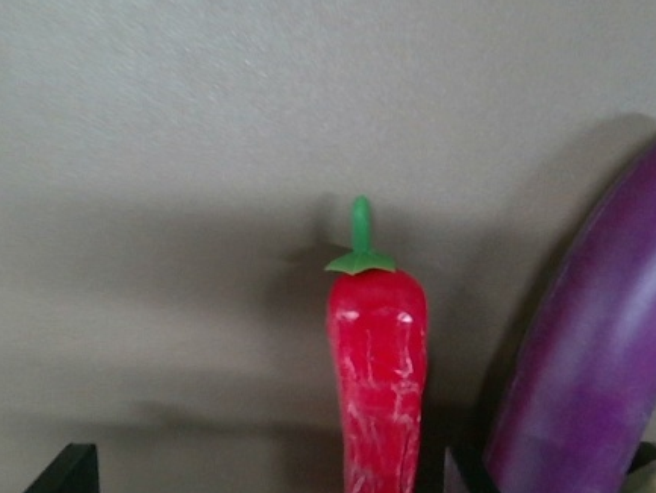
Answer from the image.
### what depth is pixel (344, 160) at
18.0cm from the camera.

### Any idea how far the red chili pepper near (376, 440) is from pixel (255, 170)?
roughly 8.8cm

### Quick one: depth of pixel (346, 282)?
It's roughly 17.0cm from the lens.

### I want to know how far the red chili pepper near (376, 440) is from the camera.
Around 17.3cm.

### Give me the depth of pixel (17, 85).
About 16.6cm from the camera.

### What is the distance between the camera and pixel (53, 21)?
About 16.4cm from the camera.

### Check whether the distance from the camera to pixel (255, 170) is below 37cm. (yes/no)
Yes.

